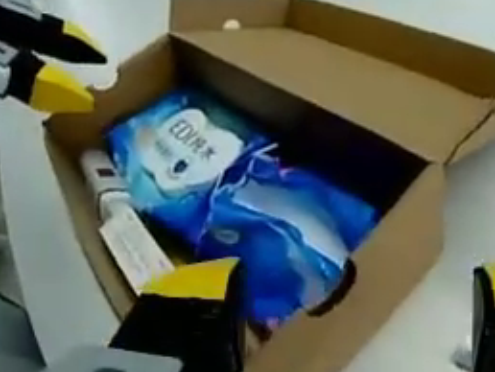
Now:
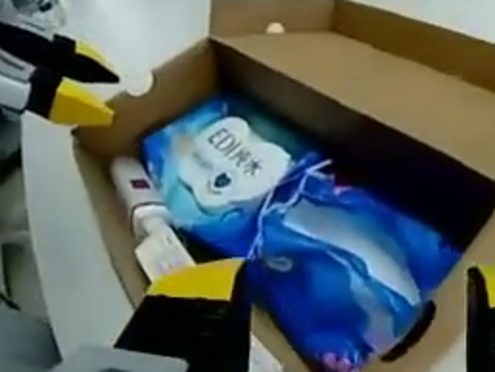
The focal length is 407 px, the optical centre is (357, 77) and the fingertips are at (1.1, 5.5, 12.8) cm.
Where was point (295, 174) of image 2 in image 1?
[244, 157]
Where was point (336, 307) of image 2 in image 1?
[277, 273]
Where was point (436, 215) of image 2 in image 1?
[364, 188]
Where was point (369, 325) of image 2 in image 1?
[304, 288]
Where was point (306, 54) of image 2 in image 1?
[259, 48]
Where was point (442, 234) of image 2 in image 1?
[372, 206]
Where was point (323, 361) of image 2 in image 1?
[264, 323]
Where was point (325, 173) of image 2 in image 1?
[271, 156]
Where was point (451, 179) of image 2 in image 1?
[381, 156]
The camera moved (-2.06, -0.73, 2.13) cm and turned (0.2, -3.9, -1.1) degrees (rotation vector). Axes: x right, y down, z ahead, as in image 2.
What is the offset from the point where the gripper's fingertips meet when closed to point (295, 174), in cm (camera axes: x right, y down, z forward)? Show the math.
In image 1: (244, 157)
Lens distortion: too large to triangulate
Depth by eye ≈ 25.3 cm
Right of the camera ≈ -4.0 cm
Down from the camera ≈ 6.2 cm
Offset = (right, down, depth) - fingertips = (-4.0, 6.2, 25.3) - (1.1, 5.5, 12.8) = (-5.1, 0.7, 12.5) cm
If I closed now, would that point be between the fingertips? no
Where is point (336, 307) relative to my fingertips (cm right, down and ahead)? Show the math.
In image 1: (277, 273)
Lens distortion: too large to triangulate
Depth by eye ≈ 16.8 cm
Right of the camera ≈ -1.0 cm
Down from the camera ≈ 10.7 cm
Offset = (right, down, depth) - fingertips = (-1.0, 10.7, 16.8) - (1.1, 5.5, 12.8) = (-2.1, 5.2, 4.0) cm
If I closed now, would that point be between the fingertips? no
